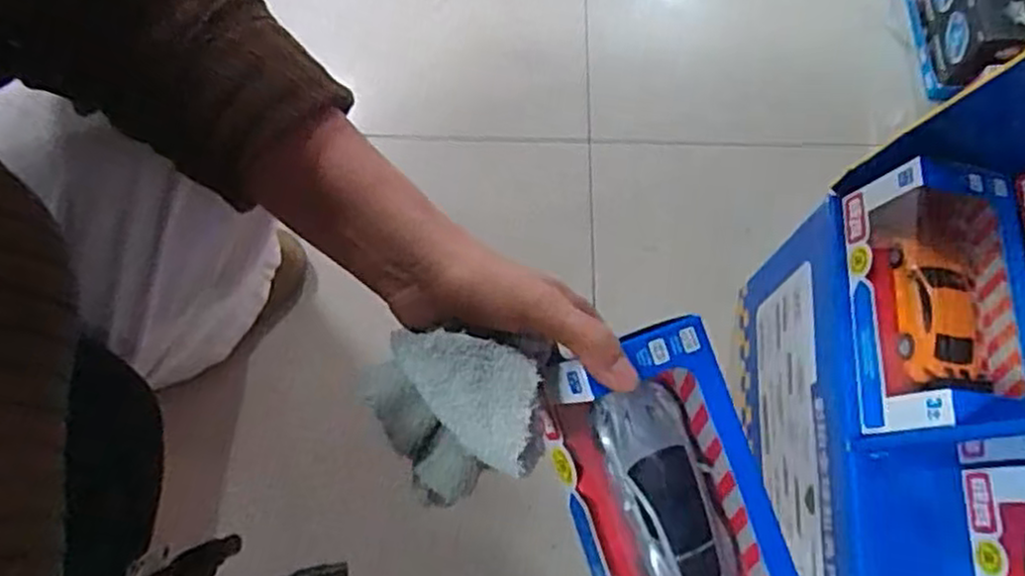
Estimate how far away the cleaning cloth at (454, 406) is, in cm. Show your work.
Endpoints: (365, 393), (541, 393)
Physical size ≈ 8.5 cm
Size in pixels = 541 − 365 = 176 px
Focal length ≈ 720 px
Distance from the camera = focal length × physical size / size in pixels = 720 × 8.5 / 176 = 34.8 cm
